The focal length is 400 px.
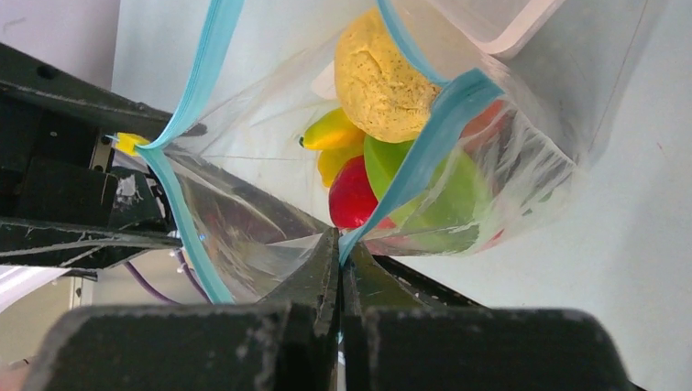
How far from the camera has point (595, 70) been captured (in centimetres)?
29.3

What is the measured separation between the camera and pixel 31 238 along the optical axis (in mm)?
190

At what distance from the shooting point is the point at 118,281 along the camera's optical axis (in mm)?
695

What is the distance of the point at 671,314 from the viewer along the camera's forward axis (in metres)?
0.285

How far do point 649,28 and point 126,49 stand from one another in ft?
2.161

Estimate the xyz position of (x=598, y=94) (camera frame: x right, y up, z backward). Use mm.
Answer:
(189, 75, -293)

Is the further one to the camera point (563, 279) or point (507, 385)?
point (563, 279)

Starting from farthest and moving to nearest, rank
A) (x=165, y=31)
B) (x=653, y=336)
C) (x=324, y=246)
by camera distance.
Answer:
(x=165, y=31) > (x=653, y=336) > (x=324, y=246)

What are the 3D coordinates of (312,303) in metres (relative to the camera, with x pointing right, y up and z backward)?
(-0.007, -0.022, -0.079)

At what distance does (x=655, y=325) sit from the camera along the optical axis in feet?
0.955

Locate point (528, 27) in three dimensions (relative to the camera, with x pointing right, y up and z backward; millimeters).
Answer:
(112, 104, -240)

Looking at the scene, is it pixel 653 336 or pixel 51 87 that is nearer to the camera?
pixel 51 87

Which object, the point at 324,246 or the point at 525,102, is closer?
the point at 324,246

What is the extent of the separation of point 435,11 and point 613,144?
7.14 inches

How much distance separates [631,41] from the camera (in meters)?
0.279

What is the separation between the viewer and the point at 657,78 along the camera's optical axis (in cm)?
27.4

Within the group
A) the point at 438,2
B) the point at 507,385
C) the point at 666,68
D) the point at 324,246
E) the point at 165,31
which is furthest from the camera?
the point at 165,31

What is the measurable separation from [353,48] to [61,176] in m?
0.183

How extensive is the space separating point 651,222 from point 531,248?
0.085m

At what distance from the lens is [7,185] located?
0.209m

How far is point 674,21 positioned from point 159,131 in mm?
342

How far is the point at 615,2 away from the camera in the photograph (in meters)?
0.281

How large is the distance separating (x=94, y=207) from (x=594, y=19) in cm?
36.9
